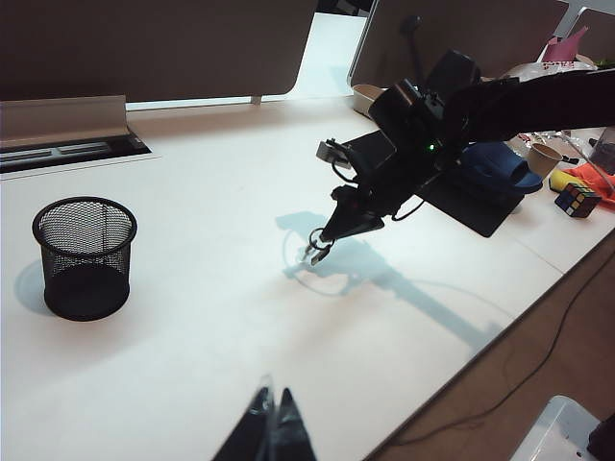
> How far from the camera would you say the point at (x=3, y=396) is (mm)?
approximately 375 mm
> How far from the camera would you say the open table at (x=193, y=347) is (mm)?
approximately 467 mm
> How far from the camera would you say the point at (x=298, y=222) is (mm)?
approximately 696 mm
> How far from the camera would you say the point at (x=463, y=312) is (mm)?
approximately 637 mm
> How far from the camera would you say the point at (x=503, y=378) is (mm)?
approximately 1346 mm
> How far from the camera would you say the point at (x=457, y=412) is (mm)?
approximately 1180 mm
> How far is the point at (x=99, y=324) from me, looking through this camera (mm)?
approximately 458 mm
